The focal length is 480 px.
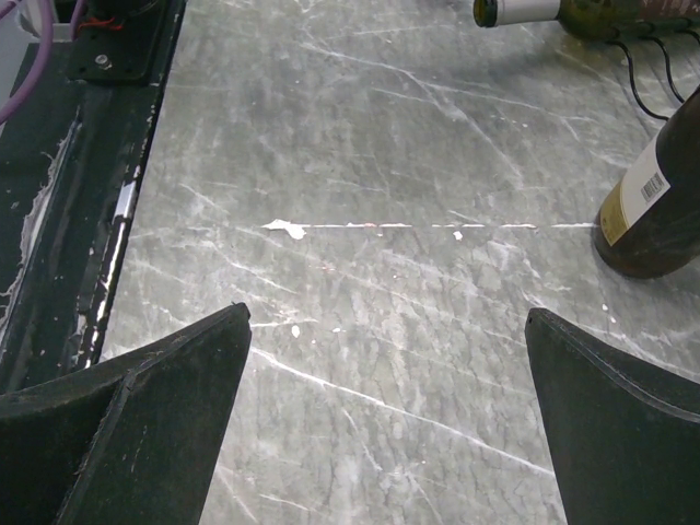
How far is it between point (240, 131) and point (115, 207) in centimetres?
11.6

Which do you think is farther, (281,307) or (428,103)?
(428,103)

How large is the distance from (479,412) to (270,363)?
0.146 meters

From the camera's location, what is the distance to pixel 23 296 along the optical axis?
0.366 meters

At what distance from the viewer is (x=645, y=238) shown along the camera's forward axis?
0.294 metres

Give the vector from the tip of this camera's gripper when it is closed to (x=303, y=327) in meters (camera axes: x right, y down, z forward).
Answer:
(-0.043, 0.028, 0.196)

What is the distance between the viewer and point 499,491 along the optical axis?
0.955 feet

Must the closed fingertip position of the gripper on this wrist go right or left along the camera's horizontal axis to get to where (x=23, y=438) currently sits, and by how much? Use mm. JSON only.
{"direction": "left", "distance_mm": 55}

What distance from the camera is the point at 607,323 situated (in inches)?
12.92

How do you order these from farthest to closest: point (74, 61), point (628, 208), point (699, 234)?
1. point (74, 61)
2. point (628, 208)
3. point (699, 234)

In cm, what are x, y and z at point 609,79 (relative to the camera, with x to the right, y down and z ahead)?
(24.5, -17.3, 42.1)

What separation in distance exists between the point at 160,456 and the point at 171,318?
0.268 meters

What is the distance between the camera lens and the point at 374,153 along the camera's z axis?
1.319ft

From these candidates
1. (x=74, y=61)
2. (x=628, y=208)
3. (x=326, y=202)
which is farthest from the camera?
(x=74, y=61)

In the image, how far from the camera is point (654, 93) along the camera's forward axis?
0.410 meters

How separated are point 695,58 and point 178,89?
1.605 feet

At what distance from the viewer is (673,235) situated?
0.910 feet

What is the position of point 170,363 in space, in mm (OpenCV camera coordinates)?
(-38, 22, 106)

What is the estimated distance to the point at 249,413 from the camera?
0.323 metres

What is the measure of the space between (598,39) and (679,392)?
0.440 m

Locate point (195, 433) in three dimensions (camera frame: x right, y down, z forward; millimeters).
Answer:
(-36, 41, 117)

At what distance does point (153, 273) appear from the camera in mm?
370

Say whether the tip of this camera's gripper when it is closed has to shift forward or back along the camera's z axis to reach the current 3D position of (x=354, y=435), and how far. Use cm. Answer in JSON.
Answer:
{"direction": "forward", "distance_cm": 16.3}

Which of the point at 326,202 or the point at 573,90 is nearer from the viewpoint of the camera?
the point at 326,202

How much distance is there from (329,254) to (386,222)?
5.1 centimetres

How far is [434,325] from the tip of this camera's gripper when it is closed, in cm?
19.7

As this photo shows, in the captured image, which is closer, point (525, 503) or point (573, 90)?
point (525, 503)
